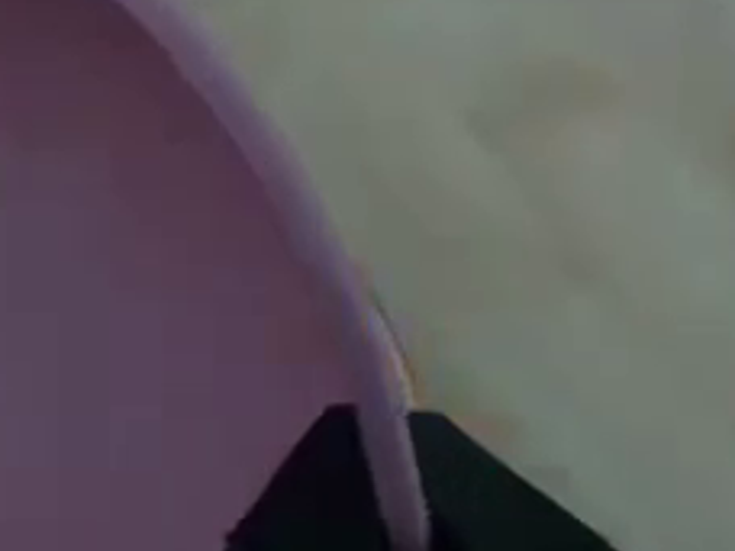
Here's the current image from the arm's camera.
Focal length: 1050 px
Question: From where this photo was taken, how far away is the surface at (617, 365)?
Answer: about 0.287 m

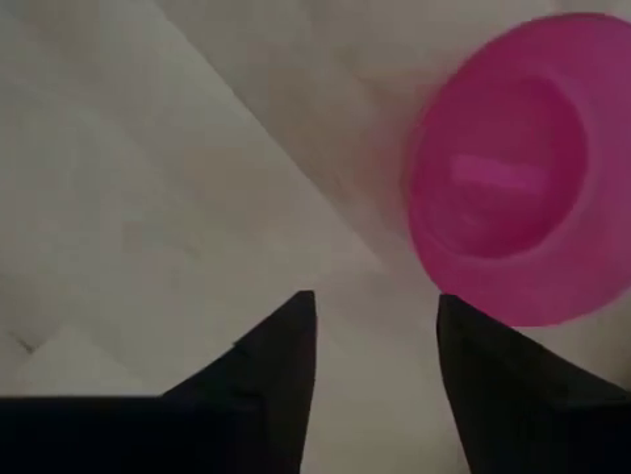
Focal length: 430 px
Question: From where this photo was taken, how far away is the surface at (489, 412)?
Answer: about 0.076 m

